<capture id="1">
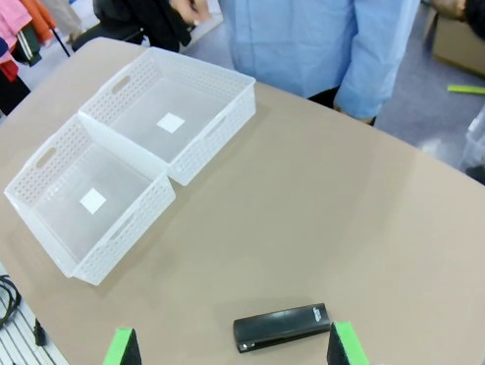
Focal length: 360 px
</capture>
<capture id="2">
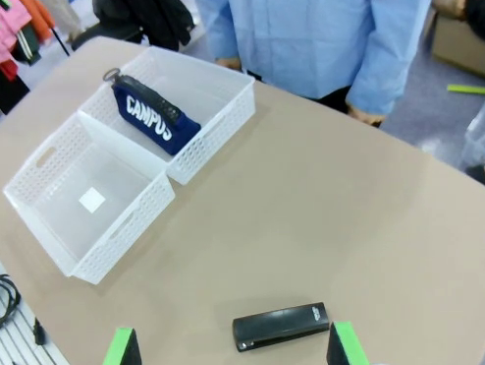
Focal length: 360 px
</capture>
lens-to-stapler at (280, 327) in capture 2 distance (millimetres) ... 402
